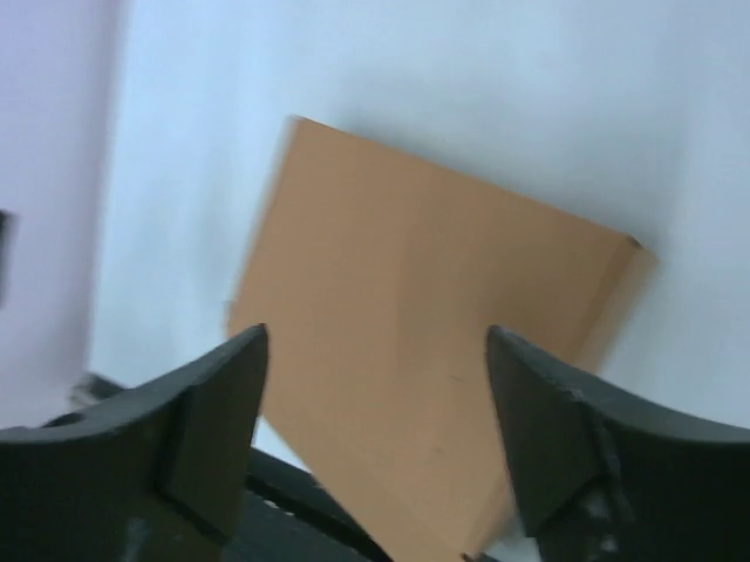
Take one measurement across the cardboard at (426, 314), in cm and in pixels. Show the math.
True size ≈ 21.5 cm
Endpoints: (351, 515), (477, 179)
Size in pixels = √((477 − 351)² + (515 − 179)²) = 359 px
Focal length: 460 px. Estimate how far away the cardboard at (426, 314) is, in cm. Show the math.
Distance = focal length × true size ÷ size in pixels = 460 × 21.5 ÷ 359 = 27.5 cm
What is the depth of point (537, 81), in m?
0.278
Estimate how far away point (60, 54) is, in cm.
62.9
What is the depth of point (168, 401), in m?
0.085
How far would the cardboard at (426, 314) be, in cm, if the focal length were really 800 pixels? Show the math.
Distance = focal length × true size ÷ size in pixels = 800 × 21.5 ÷ 359 = 47.9 cm
